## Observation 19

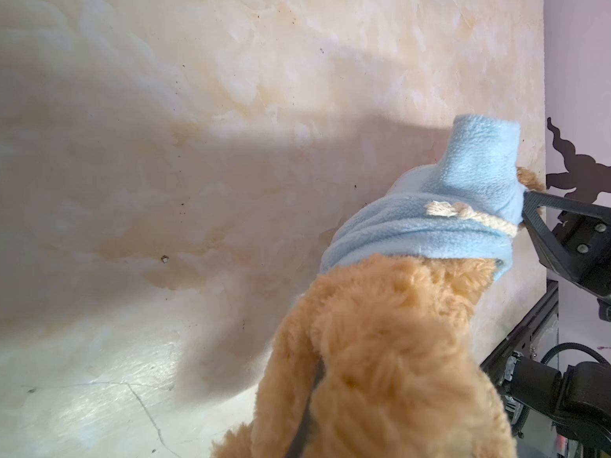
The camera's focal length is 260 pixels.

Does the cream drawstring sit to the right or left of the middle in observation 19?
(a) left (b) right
b
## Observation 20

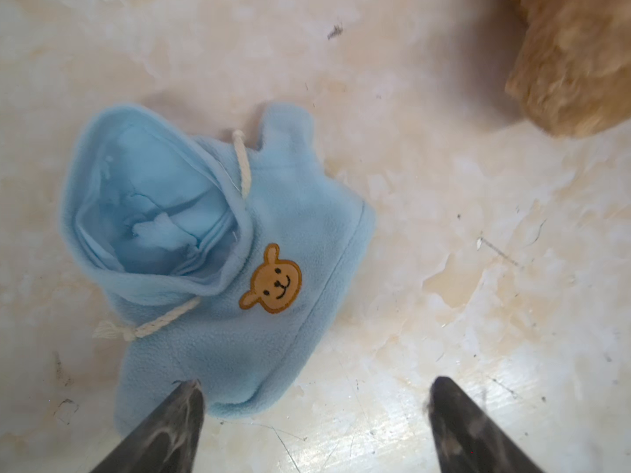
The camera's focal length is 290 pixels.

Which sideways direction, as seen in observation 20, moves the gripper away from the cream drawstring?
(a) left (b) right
b
